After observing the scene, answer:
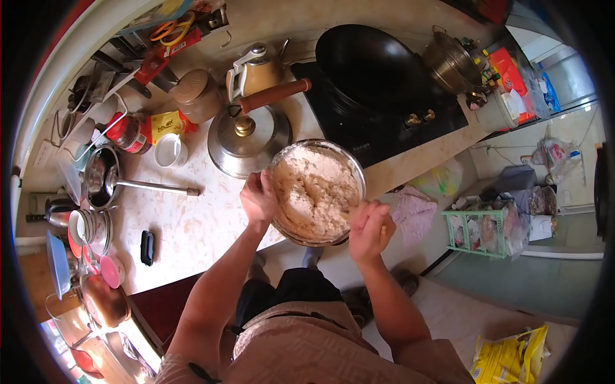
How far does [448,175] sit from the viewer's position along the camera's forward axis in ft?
3.140

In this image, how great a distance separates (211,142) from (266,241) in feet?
1.006

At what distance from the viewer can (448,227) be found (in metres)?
1.133

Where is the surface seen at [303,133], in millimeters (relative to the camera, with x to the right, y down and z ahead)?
(-23, -167, 545)

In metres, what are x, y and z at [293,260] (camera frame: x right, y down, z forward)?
(-0.122, 0.471, 1.296)

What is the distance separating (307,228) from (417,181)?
1.069 metres

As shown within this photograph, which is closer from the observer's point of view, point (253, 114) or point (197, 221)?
point (197, 221)

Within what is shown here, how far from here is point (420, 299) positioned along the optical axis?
0.801m

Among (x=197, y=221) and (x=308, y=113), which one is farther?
(x=308, y=113)

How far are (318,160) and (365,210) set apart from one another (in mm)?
202

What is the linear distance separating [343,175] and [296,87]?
0.234 meters

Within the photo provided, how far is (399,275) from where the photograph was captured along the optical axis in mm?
1109

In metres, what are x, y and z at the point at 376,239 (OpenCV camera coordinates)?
(0.090, 0.066, 0.257)

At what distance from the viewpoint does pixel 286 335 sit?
0.264 meters

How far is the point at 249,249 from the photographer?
34.2cm

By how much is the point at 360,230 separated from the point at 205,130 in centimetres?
50.7

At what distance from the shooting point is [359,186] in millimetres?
476

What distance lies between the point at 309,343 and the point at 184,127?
24.68 inches

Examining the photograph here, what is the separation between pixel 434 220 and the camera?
1.203 metres

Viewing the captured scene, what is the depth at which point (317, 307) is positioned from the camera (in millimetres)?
430
